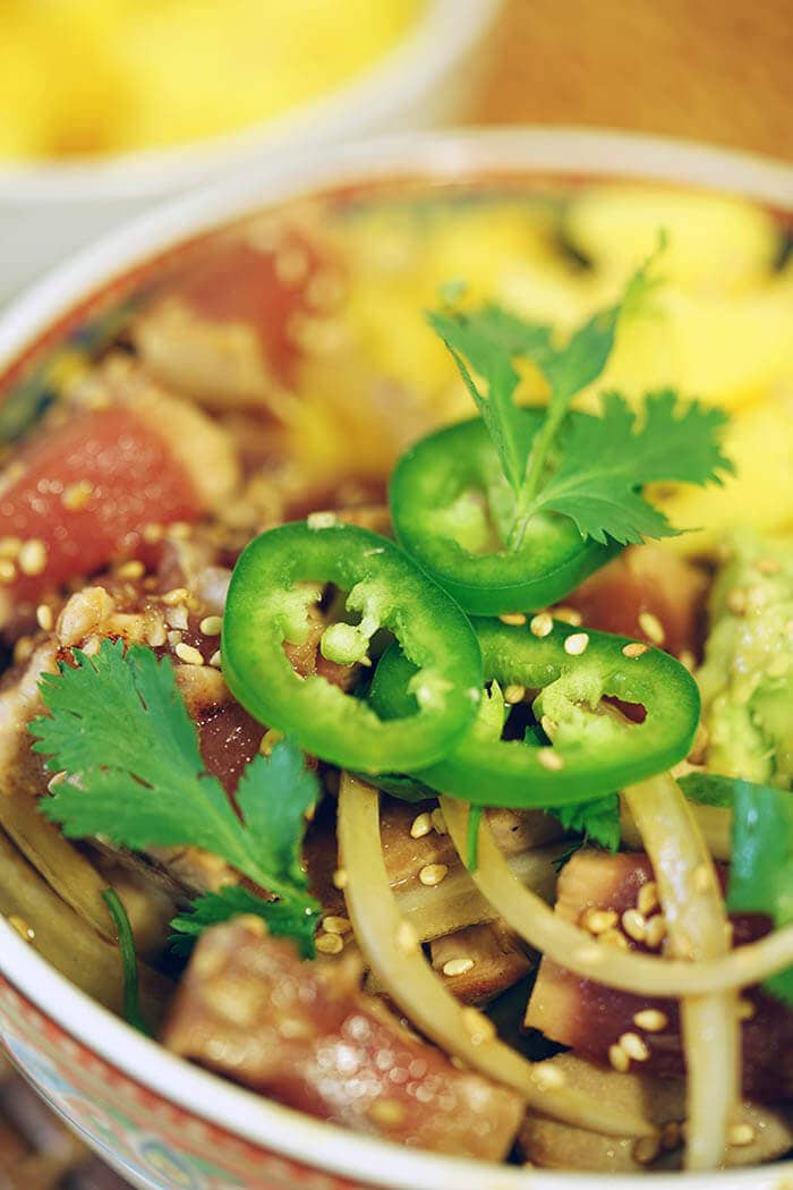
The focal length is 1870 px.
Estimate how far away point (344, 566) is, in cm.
19.9
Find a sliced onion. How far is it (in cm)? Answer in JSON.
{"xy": [695, 945], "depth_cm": 18.4}
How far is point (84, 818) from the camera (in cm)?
18.6
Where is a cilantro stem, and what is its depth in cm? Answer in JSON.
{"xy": [126, 959], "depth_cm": 19.6}
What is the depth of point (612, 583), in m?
0.218
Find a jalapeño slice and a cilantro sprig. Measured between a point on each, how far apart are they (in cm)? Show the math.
Jalapeño slice: pixel (374, 610), depth ≈ 19.4 cm
Cilantro sprig: pixel (172, 785), depth ≈ 18.7 cm
Offset in the image plane ≈ 2.7 cm
Depth offset = 19.4 − 18.7 = 0.7 cm
Distance = √(offset in the image plane² + depth offset²) = √(2.7² + 0.7²) = 2.8 cm
